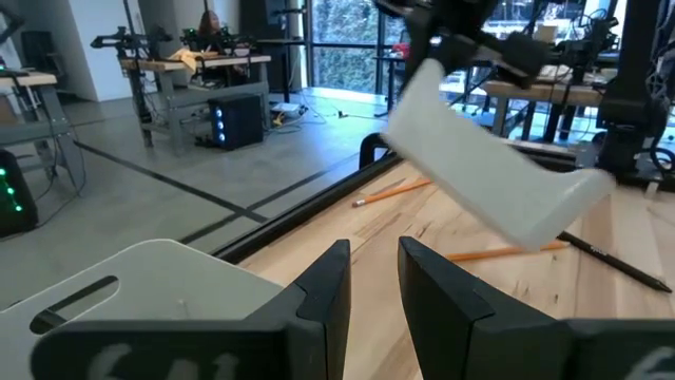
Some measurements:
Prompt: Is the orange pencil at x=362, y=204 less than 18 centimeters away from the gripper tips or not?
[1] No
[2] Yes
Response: [1] No

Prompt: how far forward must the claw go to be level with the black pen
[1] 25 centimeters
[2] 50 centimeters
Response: [1] 25 centimeters

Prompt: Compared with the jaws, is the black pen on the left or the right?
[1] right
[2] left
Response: [1] right

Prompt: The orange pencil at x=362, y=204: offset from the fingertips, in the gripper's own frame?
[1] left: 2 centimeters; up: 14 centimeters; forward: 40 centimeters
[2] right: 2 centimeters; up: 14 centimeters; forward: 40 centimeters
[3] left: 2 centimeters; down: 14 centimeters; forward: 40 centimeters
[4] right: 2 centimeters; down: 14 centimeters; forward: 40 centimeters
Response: [4] right: 2 centimeters; down: 14 centimeters; forward: 40 centimeters

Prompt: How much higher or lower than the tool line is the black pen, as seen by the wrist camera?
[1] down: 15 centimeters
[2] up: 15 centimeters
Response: [1] down: 15 centimeters

